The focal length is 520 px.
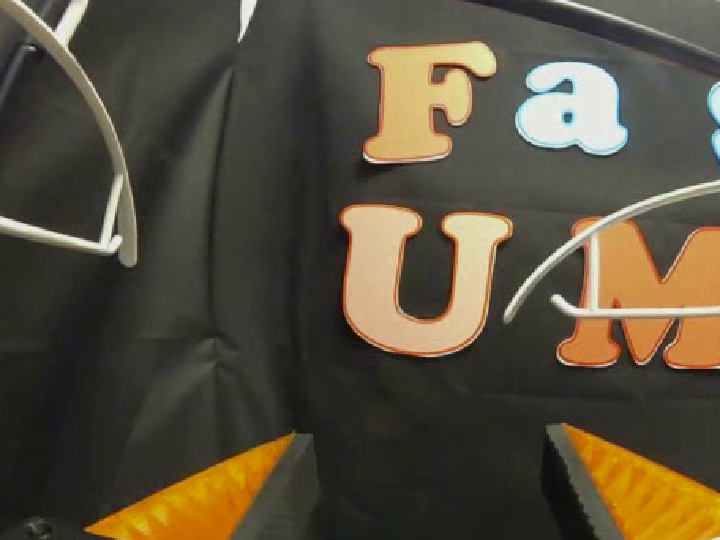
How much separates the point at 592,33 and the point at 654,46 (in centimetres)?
4.1

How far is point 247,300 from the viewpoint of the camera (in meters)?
0.97

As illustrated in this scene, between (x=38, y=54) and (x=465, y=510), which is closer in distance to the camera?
(x=38, y=54)

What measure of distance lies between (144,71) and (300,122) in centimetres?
34.7

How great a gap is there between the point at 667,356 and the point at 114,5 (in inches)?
46.01

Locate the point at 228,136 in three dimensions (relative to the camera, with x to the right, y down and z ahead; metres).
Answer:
(-0.277, -0.301, 0.979)

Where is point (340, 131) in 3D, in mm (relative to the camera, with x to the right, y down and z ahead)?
(-43, -305, 954)

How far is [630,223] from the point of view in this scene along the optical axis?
0.82m

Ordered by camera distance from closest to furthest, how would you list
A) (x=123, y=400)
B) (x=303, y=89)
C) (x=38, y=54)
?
1. (x=38, y=54)
2. (x=123, y=400)
3. (x=303, y=89)

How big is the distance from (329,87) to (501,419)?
80.5 centimetres

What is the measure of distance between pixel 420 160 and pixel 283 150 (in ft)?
0.91

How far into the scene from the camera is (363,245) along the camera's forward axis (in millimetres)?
935

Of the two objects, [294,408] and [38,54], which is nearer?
[38,54]

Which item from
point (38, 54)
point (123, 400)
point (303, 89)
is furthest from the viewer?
point (303, 89)

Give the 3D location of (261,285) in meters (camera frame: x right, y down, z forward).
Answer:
(-0.193, 0.036, 0.974)

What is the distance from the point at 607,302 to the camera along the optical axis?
32.59 inches

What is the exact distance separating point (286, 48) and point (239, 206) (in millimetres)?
403

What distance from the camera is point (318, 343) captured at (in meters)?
0.97

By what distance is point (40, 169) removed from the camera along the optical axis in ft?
1.91

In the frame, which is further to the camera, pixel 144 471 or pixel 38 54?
pixel 144 471

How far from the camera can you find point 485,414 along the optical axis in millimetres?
871

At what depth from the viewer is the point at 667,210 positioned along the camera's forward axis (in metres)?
0.81

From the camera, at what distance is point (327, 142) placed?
96.2 centimetres
